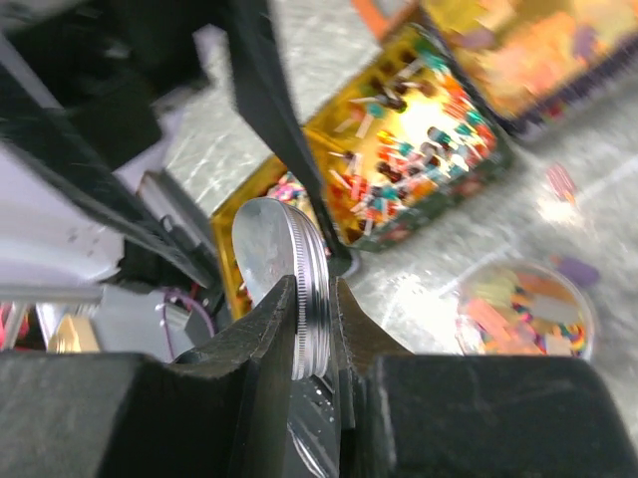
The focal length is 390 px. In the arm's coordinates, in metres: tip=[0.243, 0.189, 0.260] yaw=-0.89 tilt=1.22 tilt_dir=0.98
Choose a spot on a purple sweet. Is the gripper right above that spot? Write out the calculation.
Purple sweet: at (574, 269)
Where the gripper would land: (480, 308)
Gap right in the picture ≈ 0.055 m
Gap up in the picture ≈ 0.031 m
Picture right, in the arm's axes = (cos(yaw), sin(yaw)) = (cos(-0.89), sin(-0.89)) = (0.629, -0.777)
Picture up, in the arm's axes = (-sin(yaw), cos(yaw)) = (0.777, 0.629)
Move = gap right * picture right + gap up * picture up = 0.055 * (0.629, -0.777) + 0.031 * (0.777, 0.629) = (0.059, -0.023) m
Target = tip + move = (0.243, 0.189) + (0.059, -0.023) = (0.302, 0.166) m
Length of the move = sqrt(0.059^2 + (-0.023)^2) = 0.063 m
Lined up (within 0.02 m)? 0.063 >= 0.02, so no
